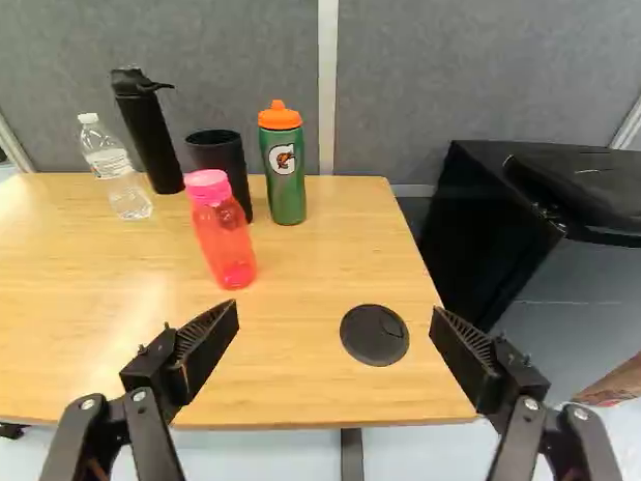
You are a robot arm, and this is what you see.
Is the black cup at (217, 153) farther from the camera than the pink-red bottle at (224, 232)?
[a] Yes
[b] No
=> a
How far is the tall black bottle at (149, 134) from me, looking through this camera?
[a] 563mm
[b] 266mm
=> a
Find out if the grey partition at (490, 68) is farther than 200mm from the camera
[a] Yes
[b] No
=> a
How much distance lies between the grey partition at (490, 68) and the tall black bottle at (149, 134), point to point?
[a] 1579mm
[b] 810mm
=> b
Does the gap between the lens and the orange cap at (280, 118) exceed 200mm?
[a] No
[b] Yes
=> b
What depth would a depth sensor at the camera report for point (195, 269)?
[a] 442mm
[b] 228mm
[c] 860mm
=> a
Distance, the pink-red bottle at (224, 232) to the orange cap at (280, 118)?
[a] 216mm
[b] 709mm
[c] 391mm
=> a
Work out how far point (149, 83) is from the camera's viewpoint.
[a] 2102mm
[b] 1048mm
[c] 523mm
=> c
